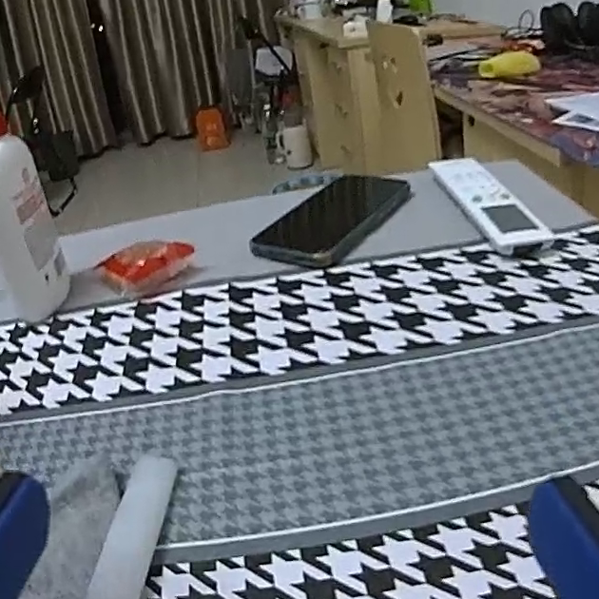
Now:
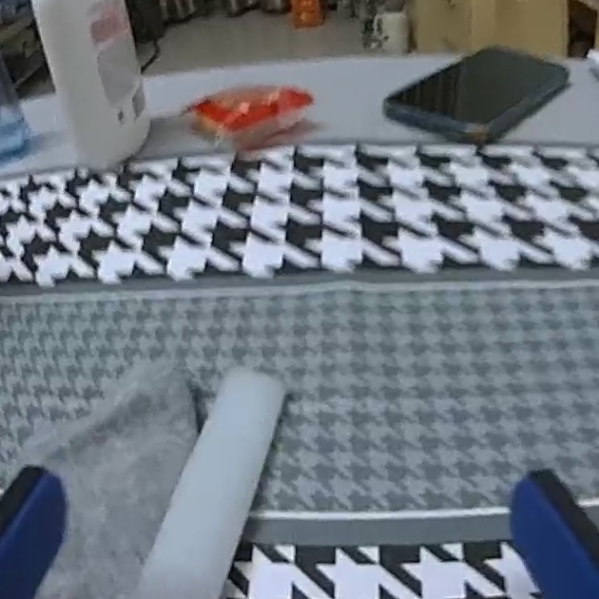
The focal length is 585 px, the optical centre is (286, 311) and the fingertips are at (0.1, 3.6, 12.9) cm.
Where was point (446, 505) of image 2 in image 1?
[288, 526]
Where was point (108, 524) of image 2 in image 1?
[66, 561]
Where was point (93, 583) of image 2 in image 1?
[60, 598]
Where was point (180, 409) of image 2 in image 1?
[107, 484]
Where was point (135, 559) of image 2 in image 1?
[85, 580]
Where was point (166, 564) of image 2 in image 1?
[105, 578]
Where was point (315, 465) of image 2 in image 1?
[200, 512]
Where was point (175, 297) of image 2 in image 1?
[100, 413]
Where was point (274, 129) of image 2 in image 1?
[165, 278]
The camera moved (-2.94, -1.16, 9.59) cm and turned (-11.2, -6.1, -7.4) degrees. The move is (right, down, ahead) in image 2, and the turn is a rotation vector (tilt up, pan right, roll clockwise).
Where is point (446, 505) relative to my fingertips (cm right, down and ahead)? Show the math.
In image 1: (288, 526)
Lens distortion: too large to triangulate
Depth by eye: about 16.5 cm
Right of the camera: about 4.8 cm
Down from the camera: about 5.9 cm
Offset = (right, down, depth) - fingertips = (4.8, 5.9, 16.5) - (0.1, 3.6, 12.9) = (4.7, 2.3, 3.6) cm
Is that point where the fingertips would close? no
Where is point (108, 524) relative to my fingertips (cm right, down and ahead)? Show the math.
In image 1: (66, 561)
Lens distortion: too large to triangulate
Depth by eye: about 15.6 cm
Right of the camera: about -5.1 cm
Down from the camera: about 6.2 cm
Offset = (right, down, depth) - fingertips = (-5.1, 6.2, 15.6) - (0.1, 3.6, 12.9) = (-5.2, 2.6, 2.7) cm
Is that point where the fingertips would close? no
